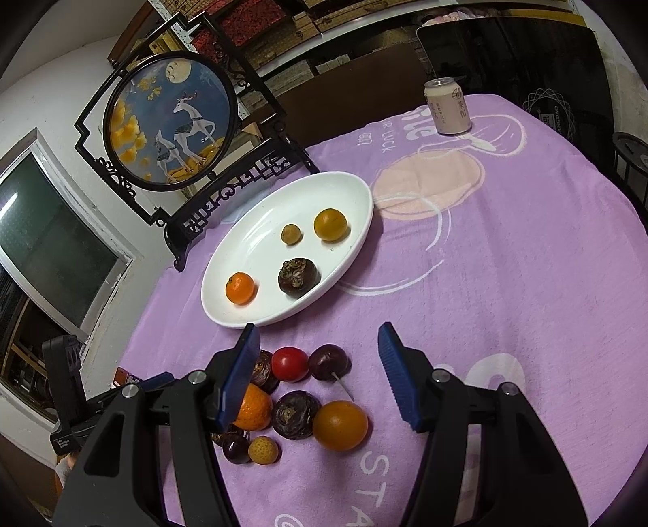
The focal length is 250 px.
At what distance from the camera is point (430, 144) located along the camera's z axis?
33.6 centimetres

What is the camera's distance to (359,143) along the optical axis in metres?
0.459

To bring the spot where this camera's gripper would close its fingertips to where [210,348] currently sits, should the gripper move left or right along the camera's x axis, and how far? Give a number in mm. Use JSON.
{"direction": "left", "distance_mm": 141}

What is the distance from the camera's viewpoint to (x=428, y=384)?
0.234ft

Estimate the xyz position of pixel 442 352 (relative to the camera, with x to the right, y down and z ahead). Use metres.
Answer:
(0.087, 0.063, 0.155)

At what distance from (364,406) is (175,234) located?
0.567m

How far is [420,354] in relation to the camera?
0.293 ft

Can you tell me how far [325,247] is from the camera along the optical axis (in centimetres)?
28.8

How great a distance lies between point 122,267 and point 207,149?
117.0 centimetres

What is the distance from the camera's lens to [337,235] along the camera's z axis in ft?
0.889

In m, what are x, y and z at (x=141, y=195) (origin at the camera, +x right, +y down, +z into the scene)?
(-1.056, -0.409, 1.154)

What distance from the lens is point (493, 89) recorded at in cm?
62.5

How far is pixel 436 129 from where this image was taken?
362mm

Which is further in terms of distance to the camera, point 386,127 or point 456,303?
point 386,127

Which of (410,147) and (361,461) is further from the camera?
(410,147)

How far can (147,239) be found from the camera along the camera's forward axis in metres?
1.191

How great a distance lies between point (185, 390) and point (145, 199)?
1549 millimetres

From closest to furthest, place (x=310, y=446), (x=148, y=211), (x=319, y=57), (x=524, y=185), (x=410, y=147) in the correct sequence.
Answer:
(x=310, y=446) → (x=524, y=185) → (x=410, y=147) → (x=319, y=57) → (x=148, y=211)

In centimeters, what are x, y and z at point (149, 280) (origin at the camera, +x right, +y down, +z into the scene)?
(-98.0, 9.0, 118.4)

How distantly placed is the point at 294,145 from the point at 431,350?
443 mm

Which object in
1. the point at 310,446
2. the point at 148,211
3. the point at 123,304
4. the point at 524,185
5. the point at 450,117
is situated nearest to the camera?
the point at 310,446

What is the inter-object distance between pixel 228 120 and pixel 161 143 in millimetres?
150

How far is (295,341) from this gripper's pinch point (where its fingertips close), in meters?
0.109

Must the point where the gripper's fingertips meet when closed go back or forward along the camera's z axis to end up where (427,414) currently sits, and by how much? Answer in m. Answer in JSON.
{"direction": "back", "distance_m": 0.069}

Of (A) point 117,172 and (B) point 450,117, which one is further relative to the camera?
(A) point 117,172

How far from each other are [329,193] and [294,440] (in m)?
0.305

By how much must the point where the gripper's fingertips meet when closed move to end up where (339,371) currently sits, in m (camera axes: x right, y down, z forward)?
(0.013, 0.045, 0.048)
